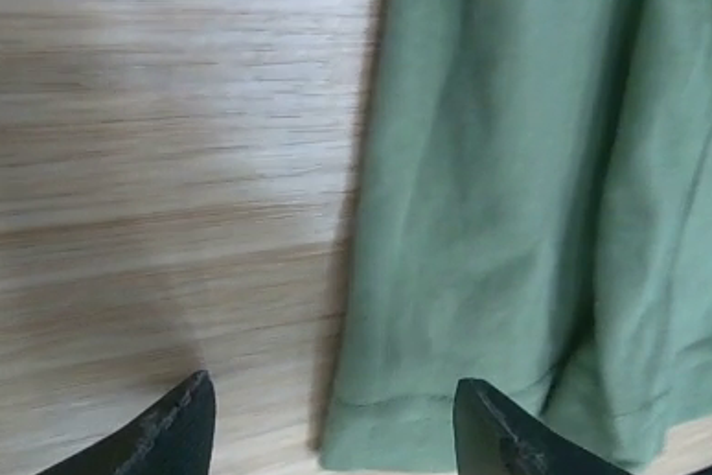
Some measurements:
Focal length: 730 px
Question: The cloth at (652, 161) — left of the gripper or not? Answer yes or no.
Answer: no

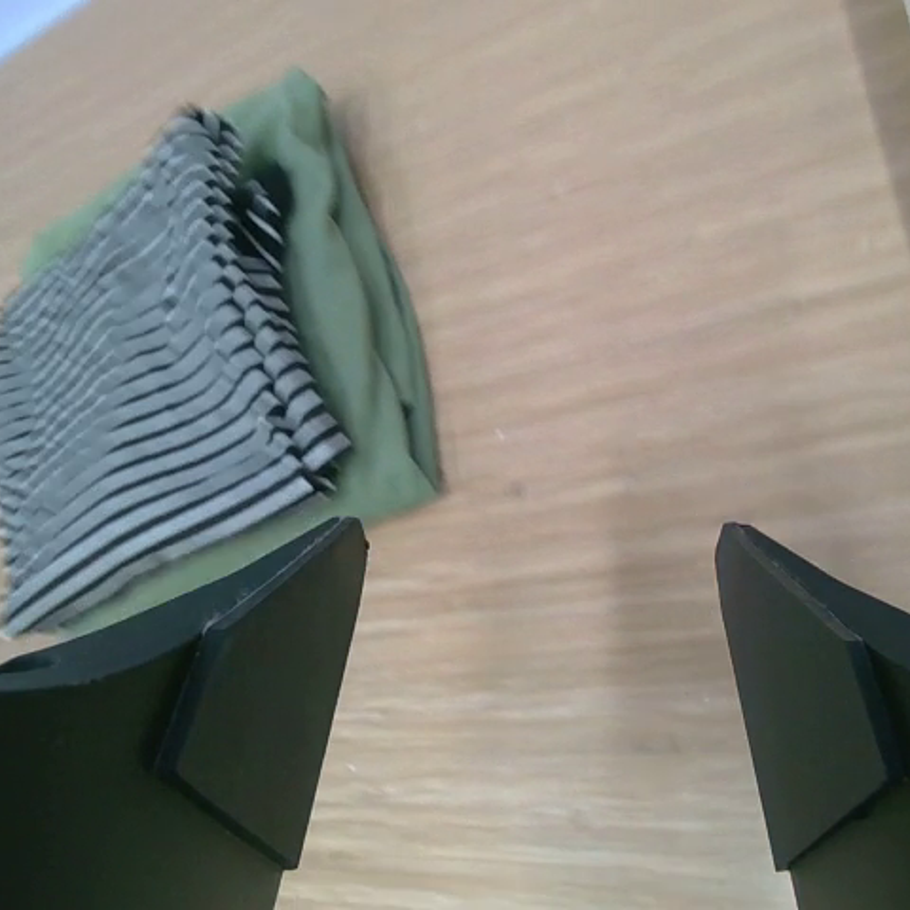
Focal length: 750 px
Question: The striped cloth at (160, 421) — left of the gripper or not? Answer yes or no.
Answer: yes

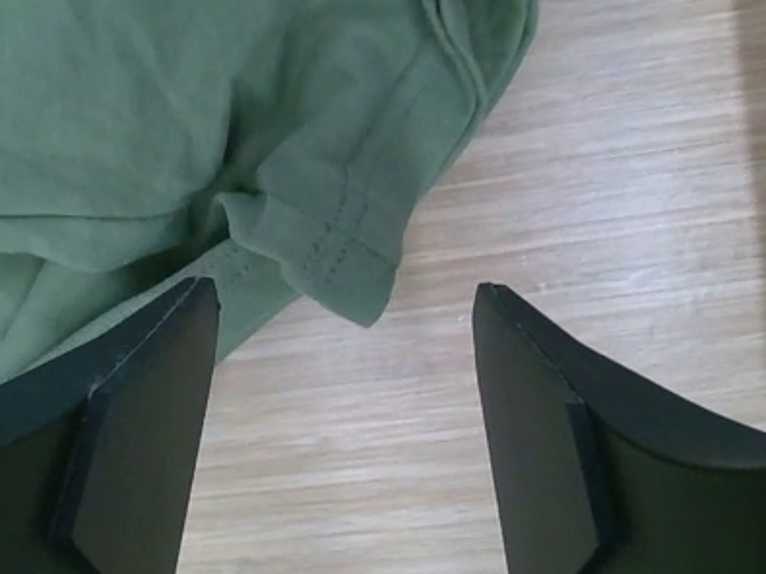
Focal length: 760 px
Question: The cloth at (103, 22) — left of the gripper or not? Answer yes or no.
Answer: yes

